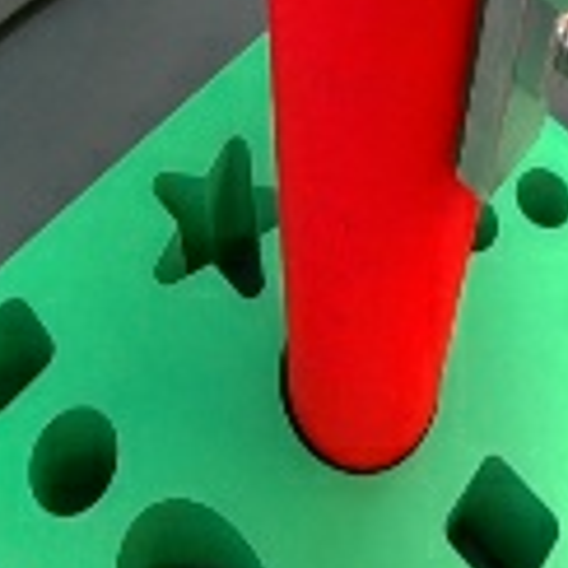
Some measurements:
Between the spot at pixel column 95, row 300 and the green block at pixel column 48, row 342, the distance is 1.1 inches.
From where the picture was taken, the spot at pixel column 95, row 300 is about 10.3 inches away.
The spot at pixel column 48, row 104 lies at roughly 14.5 inches from the camera.
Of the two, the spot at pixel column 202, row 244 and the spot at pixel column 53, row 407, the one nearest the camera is the spot at pixel column 53, row 407.
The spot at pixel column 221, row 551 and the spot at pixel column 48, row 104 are 8.0 inches apart.
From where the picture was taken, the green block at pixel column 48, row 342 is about 10.9 inches away.
